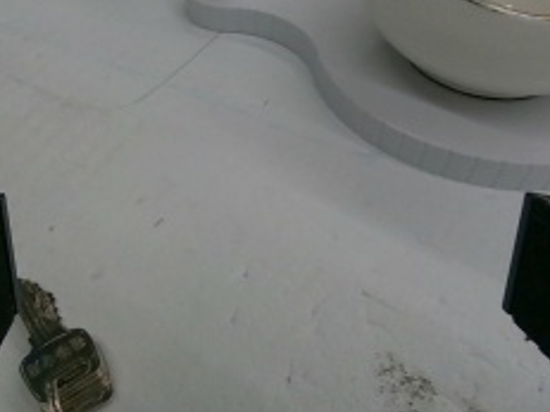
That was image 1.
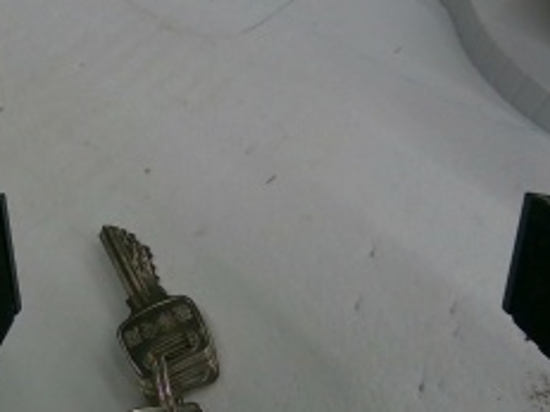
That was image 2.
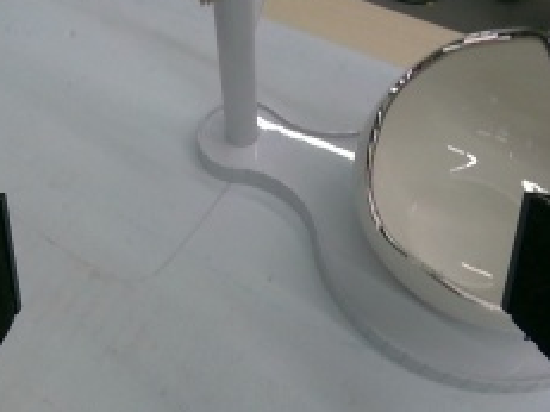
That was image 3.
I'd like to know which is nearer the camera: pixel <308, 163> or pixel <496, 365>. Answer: pixel <496, 365>
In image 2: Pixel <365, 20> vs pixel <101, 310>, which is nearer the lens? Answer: pixel <101, 310>
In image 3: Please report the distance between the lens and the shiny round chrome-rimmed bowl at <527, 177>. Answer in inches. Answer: 11.4 inches
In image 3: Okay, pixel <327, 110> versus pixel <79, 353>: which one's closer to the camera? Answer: pixel <79, 353>
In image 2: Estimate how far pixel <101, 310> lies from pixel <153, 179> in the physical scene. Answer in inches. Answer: 2.0 inches
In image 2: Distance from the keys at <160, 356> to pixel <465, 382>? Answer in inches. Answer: 3.4 inches
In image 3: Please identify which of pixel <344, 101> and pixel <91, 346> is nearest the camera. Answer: pixel <91, 346>
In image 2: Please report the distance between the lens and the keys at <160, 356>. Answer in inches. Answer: 5.5 inches
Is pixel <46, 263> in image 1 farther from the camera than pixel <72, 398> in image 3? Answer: no
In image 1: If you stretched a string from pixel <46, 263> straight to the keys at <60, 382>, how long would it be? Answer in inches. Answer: 2.2 inches
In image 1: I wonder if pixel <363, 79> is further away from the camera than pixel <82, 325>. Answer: yes
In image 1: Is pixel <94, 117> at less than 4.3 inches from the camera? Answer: no
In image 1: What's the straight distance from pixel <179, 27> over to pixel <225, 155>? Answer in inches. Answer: 4.4 inches
